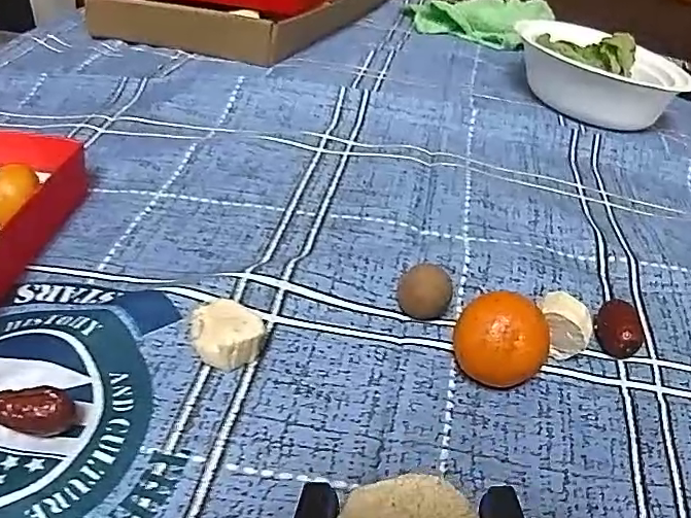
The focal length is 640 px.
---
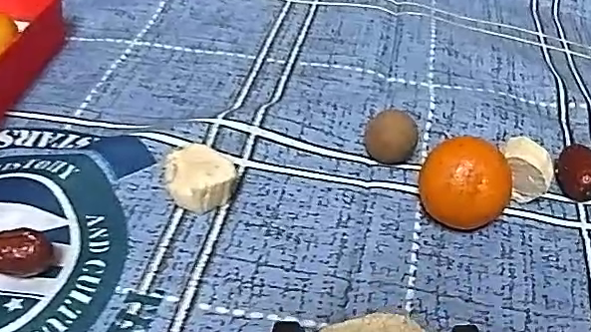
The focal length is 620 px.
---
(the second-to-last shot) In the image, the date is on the right.
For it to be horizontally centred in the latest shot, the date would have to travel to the left.
